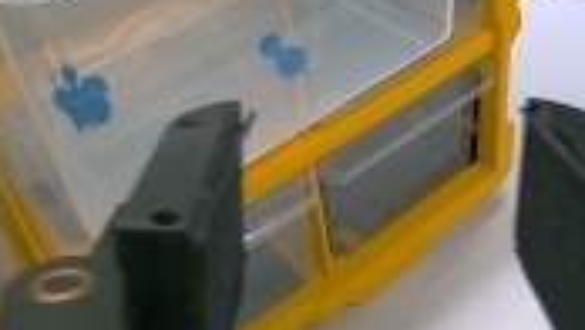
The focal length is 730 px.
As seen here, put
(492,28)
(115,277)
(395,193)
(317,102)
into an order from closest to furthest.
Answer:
(115,277) → (317,102) → (492,28) → (395,193)

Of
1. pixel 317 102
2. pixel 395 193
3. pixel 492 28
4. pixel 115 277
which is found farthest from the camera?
pixel 395 193

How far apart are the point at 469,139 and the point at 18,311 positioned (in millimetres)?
372

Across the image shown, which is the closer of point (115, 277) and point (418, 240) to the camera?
point (115, 277)

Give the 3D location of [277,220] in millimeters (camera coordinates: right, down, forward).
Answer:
(-6, 24, 325)

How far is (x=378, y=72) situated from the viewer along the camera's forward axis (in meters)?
0.192

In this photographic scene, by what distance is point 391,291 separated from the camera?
0.404m

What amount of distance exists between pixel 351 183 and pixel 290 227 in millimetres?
39

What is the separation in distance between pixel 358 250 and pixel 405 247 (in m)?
0.026

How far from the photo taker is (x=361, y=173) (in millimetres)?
345

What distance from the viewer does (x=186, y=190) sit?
0.083 meters

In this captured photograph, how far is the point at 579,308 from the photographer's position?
8.7cm

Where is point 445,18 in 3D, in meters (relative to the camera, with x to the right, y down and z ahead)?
(0.042, -0.040, 0.198)

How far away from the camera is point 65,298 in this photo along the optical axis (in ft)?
0.232

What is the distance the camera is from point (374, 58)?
0.190m

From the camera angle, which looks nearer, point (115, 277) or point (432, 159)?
point (115, 277)

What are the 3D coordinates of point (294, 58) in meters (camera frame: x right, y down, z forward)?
(0.001, -0.025, 0.173)

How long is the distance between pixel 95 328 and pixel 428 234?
0.357 m

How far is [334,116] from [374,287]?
0.381 feet

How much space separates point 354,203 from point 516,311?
10.2 cm

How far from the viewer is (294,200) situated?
12.95 inches

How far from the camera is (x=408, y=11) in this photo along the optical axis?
18.8 cm
